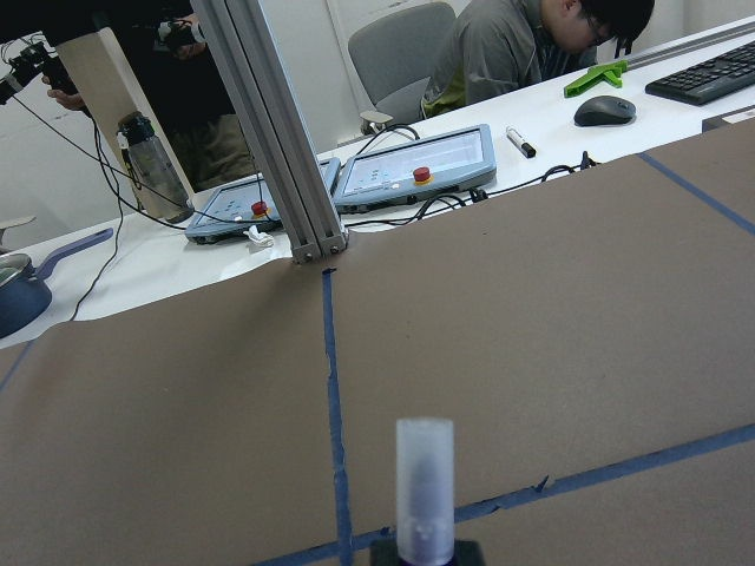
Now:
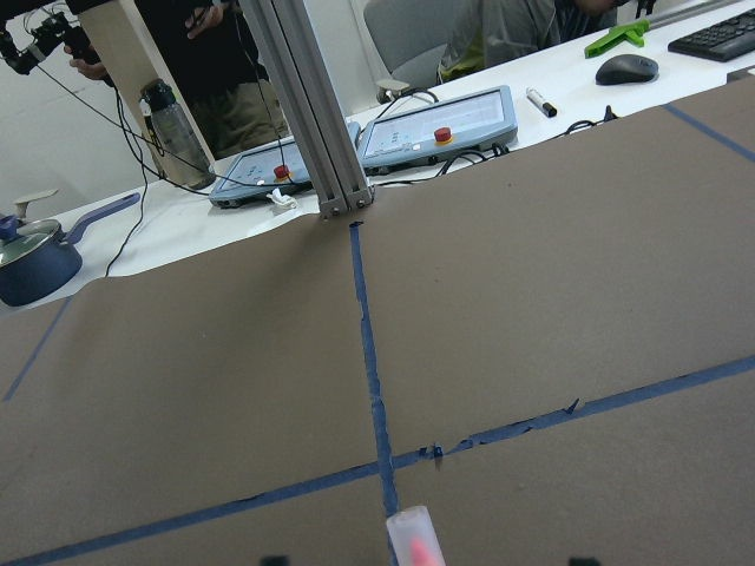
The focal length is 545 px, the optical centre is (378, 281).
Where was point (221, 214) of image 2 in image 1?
[196, 250]
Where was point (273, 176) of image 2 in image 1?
[250, 212]
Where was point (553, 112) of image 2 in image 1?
[532, 153]
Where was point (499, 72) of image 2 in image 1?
[479, 110]
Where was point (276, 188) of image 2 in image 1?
[253, 224]
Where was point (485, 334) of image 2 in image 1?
[455, 397]
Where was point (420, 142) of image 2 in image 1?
[399, 180]
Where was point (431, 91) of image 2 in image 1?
[412, 127]
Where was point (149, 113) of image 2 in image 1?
[126, 146]
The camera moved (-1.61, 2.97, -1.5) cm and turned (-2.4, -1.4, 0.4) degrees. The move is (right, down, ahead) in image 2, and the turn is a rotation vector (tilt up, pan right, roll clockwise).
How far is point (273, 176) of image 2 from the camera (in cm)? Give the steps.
Match in image 1: (250, 212)
Lens distortion: small
With the camera's turn undone = (250, 212) rotated by (2.4, 1.4, -0.4) degrees = (263, 190)
Shift in y = 190 − 176 = 14 px
Pixels from centre = 190 − 281 = -91 px
Depth = (focal length × move down − pixels from centre × move ahead) / shift = (545 × 2.97 − (-91) × (-1.5)) / 14 = (1618.65 − 136.5) / 14 = 1482.15 / 14 = 105.9 cm
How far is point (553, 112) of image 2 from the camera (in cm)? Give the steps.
Match in image 1: (532, 153)
Lens distortion: small
With the camera's turn undone = (532, 153) rotated by (2.4, 1.4, -0.4) degrees = (547, 126)
Shift in y = 126 − 112 = 14 px
Pixels from centre = 126 − 281 = -155 px
Depth = (focal length × move down − pixels from centre × move ahead) / shift = (545 × 2.97 − (-155) × (-1.5)) / 14 = (1618.65 − 232.5) / 14 = 1386.15 / 14 = 99.0 cm
